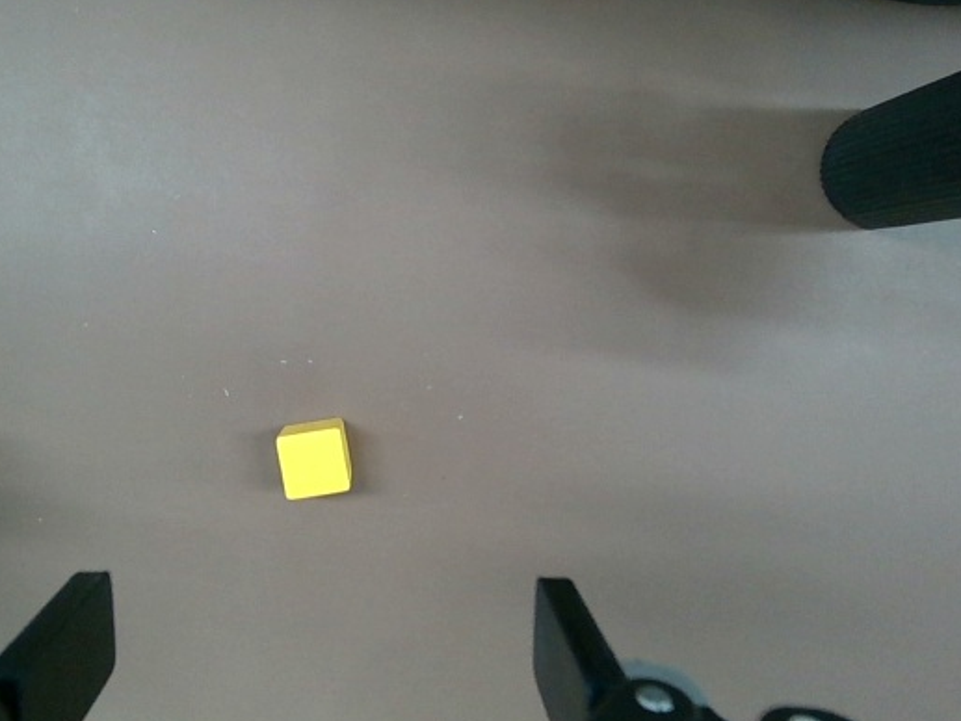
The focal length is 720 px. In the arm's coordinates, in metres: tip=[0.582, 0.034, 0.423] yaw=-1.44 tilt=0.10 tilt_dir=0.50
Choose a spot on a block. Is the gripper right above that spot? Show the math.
Block: at (316, 461)
Where the gripper would land: (379, 392)
Gap right in the picture ≈ -0.047 m
Gap up in the picture ≈ -0.047 m
Picture right, in the arm's axes = (cos(yaw), sin(yaw)) = (cos(-1.44), sin(-1.44)) = (0.130, -0.991)
Picture up, in the arm's axes = (-sin(yaw), cos(yaw)) = (0.991, 0.130)
Move = gap right × picture right + gap up × picture up = -0.047 × (0.130, -0.991) + (-0.047) × (0.991, 0.130) = (-0.053, 0.040) m
New position = tip + move = (0.582, 0.034) + (-0.053, 0.040) = (0.529, 0.074) m
Length of the move = √((-0.053)² + 0.040²) = 0.066 m
Lined up (within 0.02 m)? 0.066 ≥ 0.02, so no
